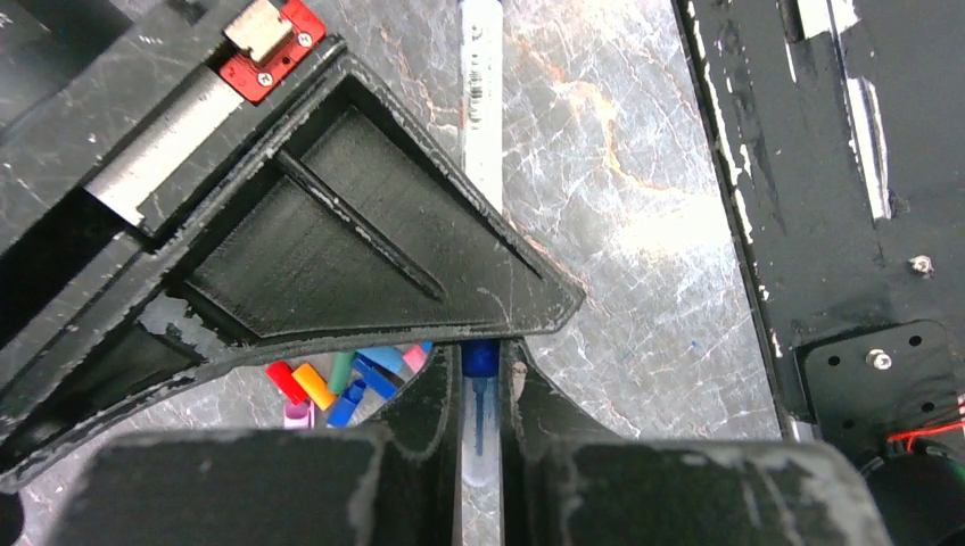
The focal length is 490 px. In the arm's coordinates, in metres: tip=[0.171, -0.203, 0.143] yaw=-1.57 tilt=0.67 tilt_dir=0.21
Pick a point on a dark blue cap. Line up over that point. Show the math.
Dark blue cap: at (479, 360)
Going straight down, the gripper lands at: (524, 252)
Offset right in the image: about 0.003 m
Offset up in the image: about 0.002 m
Image right, in the arm's axes = (cos(yaw), sin(yaw)) = (cos(-1.57), sin(-1.57)) = (0.001, -1.000)
Image up, in the arm's axes = (-sin(yaw), cos(yaw)) = (1.000, 0.001)
Move = offset right * image right + offset up * image up = 0.003 * (0.001, -1.000) + 0.002 * (1.000, 0.001) = (0.002, -0.003) m
Target = tip + move = (0.171, -0.203) + (0.002, -0.003) = (0.173, -0.206) m
Distance to move = sqrt(0.002^2 + (-0.003)^2) = 0.004 m
Lined up to begin with (within 0.02 m)? 0.004 < 0.02, so yes
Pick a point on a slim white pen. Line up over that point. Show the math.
Slim white pen: at (481, 102)
Going straight down, the gripper lands at: (524, 252)
Offset right in the image: about 0.000 m
Offset up in the image: about 0.067 m
Image right, in the arm's axes = (cos(yaw), sin(yaw)) = (cos(-1.57), sin(-1.57)) = (0.001, -1.000)
Image up, in the arm's axes = (-sin(yaw), cos(yaw)) = (1.000, 0.001)
Move = offset right * image right + offset up * image up = 0.000 * (0.001, -1.000) + 0.067 * (1.000, 0.001) = (0.067, 0.000) m
Target = tip + move = (0.171, -0.203) + (0.067, 0.000) = (0.238, -0.203) m
Distance to move = sqrt(0.067^2 + 0.000^2) = 0.067 m
Lined up to begin with (within 0.02 m)? 0.067 >= 0.02, so no
